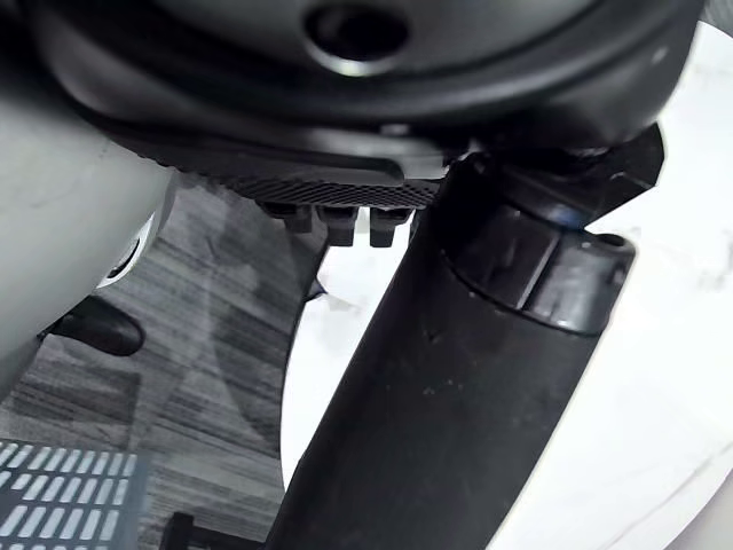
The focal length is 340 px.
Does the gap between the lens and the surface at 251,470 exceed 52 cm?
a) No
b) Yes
b
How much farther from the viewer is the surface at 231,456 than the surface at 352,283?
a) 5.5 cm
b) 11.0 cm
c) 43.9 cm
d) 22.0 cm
c
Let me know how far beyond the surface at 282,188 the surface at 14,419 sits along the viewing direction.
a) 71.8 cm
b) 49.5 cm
b
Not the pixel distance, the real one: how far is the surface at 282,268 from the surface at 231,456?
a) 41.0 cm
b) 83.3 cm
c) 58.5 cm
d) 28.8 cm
a
